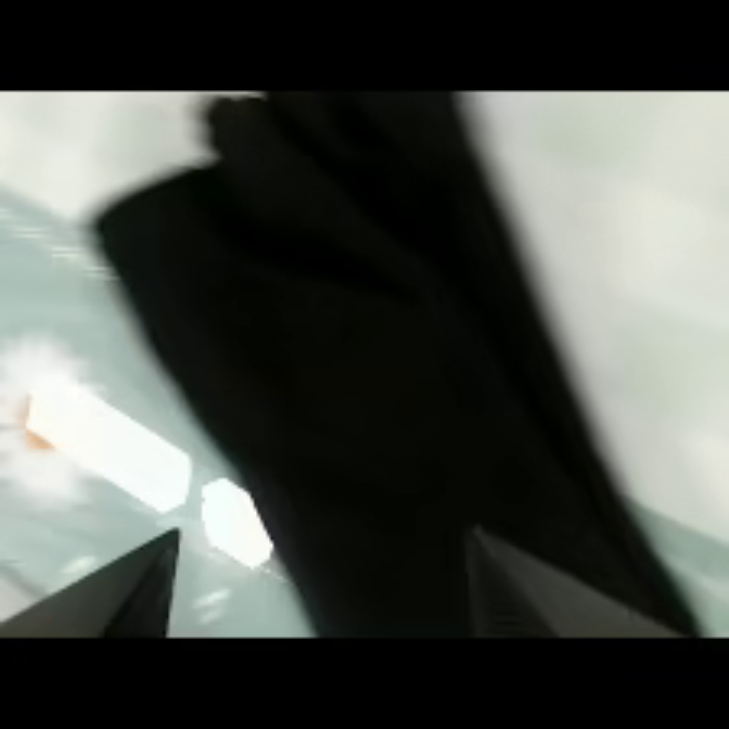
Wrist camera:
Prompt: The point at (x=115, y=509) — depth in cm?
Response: 51.4 centimeters.

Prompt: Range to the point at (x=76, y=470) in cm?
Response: 52.6 centimeters.

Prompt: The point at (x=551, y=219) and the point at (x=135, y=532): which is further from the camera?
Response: The point at (x=135, y=532).

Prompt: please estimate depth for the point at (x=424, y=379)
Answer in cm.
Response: 35.5 centimeters.

